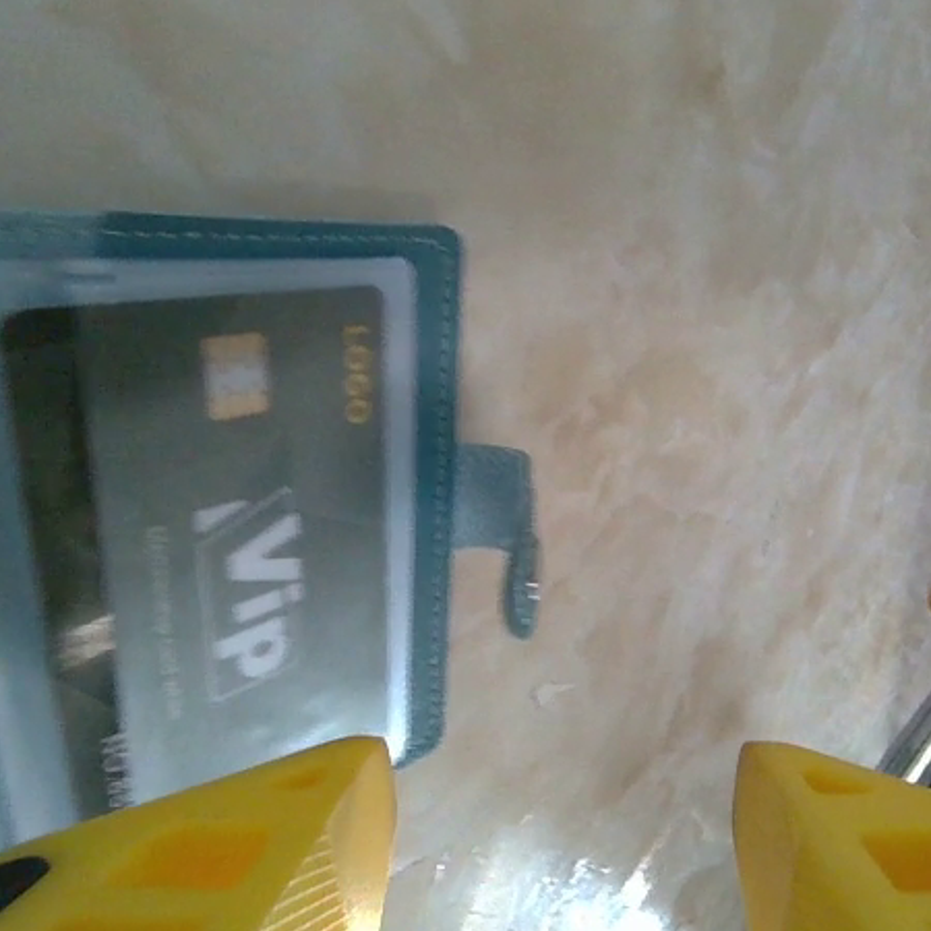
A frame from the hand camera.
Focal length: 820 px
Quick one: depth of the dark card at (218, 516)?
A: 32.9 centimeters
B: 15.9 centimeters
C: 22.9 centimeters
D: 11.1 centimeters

D: 11.1 centimeters

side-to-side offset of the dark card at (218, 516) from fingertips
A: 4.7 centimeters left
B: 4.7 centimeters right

A: 4.7 centimeters left

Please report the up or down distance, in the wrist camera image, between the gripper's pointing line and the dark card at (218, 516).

1.9 centimeters up.

